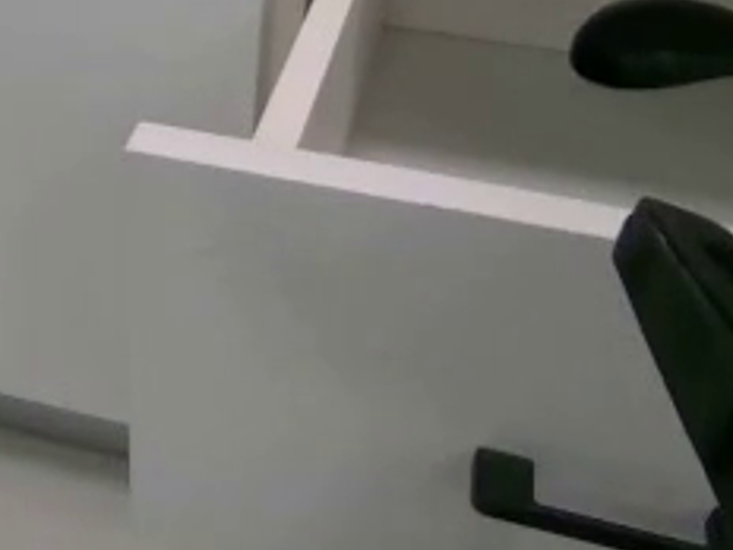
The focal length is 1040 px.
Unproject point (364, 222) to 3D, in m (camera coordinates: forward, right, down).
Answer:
(0.320, -0.002, -0.016)

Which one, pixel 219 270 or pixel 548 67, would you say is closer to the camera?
pixel 219 270

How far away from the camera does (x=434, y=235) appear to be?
32.0 cm

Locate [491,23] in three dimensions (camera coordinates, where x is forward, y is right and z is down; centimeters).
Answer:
(73.4, 8.0, -17.0)

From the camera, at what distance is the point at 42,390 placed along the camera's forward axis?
2.478 ft

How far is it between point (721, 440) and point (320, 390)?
25.7 centimetres

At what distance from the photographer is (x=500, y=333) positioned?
1.113 ft

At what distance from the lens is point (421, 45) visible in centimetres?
72.3

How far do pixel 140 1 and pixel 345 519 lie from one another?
0.309 meters

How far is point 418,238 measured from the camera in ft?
1.053

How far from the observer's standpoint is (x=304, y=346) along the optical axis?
0.355 m

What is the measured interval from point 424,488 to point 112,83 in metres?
0.323

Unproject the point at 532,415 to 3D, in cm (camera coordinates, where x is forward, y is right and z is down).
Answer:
(36.0, 5.3, 4.7)

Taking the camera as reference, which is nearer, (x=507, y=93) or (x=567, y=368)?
(x=567, y=368)

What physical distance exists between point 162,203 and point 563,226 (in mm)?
121

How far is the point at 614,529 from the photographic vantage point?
0.364 metres

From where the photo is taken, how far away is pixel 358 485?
39.5 centimetres

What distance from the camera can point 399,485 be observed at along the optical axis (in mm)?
392

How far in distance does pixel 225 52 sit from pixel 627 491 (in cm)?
32.3

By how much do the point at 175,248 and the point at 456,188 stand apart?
92mm

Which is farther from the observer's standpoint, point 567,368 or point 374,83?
point 374,83
